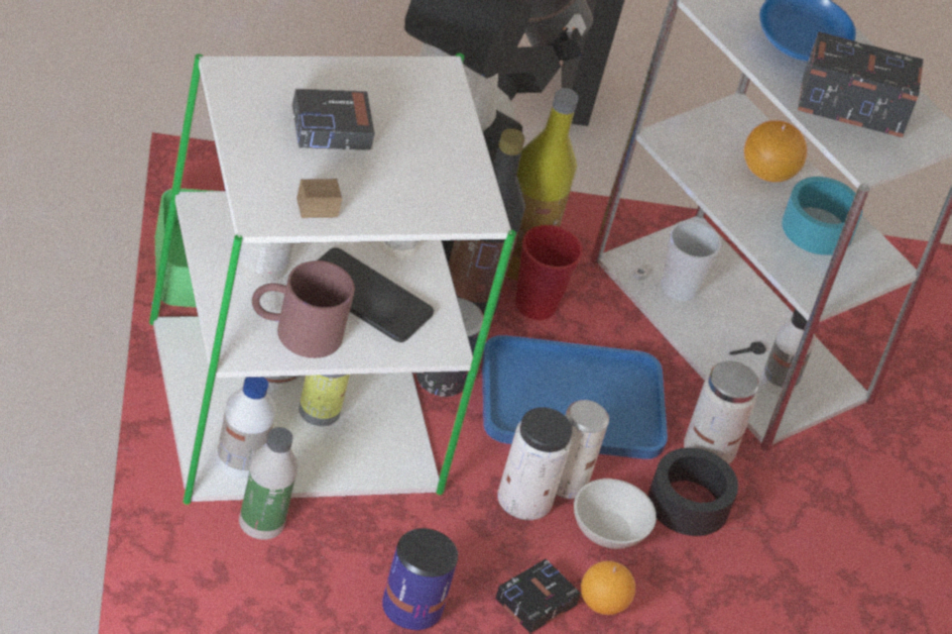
what's the real distance the bottle at 785,354 to point 878,373
Answer in a sentence.
The distance from the bottle at 785,354 to point 878,373 is 0.13 m.

The key at 752,348 is less than 11 m from camera, true? Return a boolean.
True

i need the depth for the bottle at 785,354
Answer in a sentence.
The range from the camera to the bottle at 785,354 is 4.30 m.

For this photo, is point 664,273 or point 391,29 closer to the camera? Answer in a sentence.
Of point 664,273 and point 391,29, nearest the camera position is point 664,273.

If I'm looking through this camera, how far away is the can at 582,446? Answer in a sentence.
The can at 582,446 sits 4.10 m from the camera.

What depth does the camera see the box at 861,84 at? Answer in a sentence.
The box at 861,84 has a depth from the camera of 3.99 m.

How far back from the lens is point 631,406? Answer in a sentence.
The range from the camera to point 631,406 is 4.30 m.

What's the 3D distance point 134,557 to the key at 752,348? Answer in a sentence.
The actual distance between point 134,557 and the key at 752,348 is close to 0.91 m.

